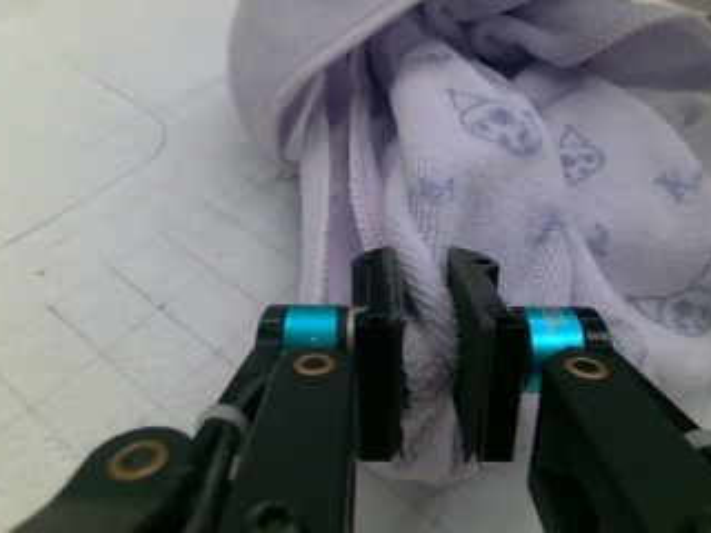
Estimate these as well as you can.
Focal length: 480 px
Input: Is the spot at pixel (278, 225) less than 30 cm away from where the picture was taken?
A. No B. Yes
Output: B. Yes
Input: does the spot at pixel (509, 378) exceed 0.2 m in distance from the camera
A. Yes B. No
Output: B. No
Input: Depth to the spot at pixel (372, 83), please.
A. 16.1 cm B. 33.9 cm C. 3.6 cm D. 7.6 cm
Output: A. 16.1 cm
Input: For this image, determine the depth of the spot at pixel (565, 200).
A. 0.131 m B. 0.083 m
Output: A. 0.131 m
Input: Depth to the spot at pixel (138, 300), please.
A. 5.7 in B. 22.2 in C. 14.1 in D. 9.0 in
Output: A. 5.7 in
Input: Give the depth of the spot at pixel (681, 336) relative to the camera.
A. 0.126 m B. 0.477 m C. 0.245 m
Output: A. 0.126 m
